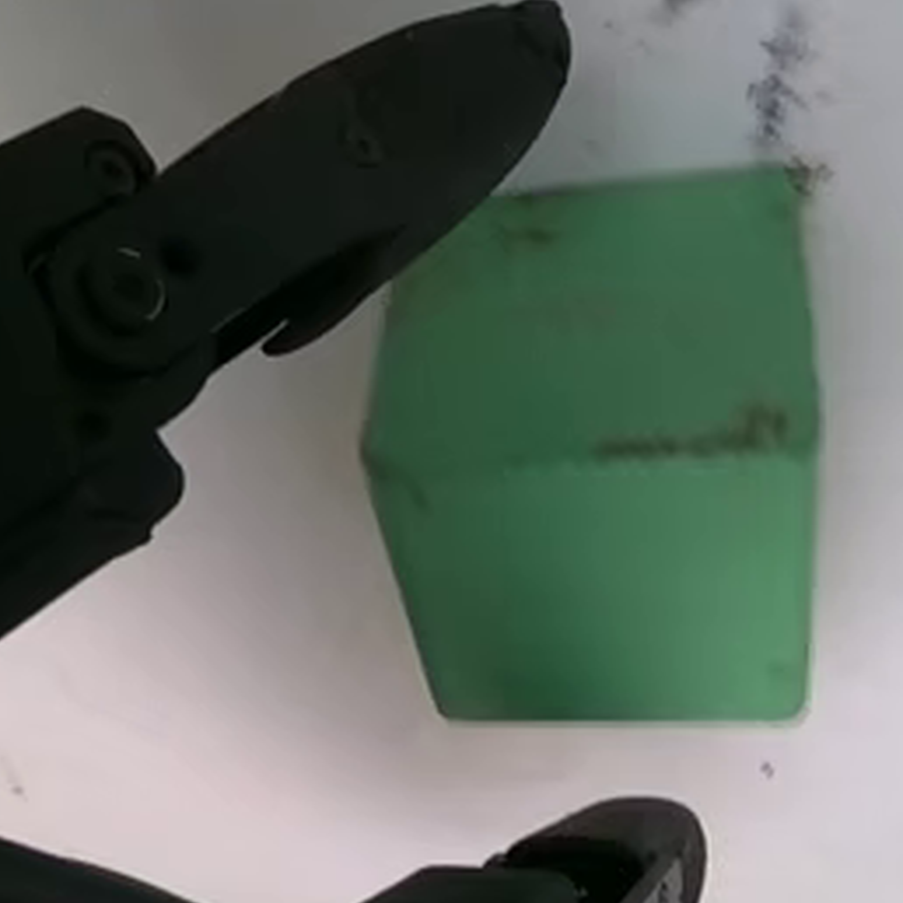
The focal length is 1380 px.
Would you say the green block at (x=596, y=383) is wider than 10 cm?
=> no
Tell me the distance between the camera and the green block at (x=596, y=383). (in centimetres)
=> about 15.2 cm
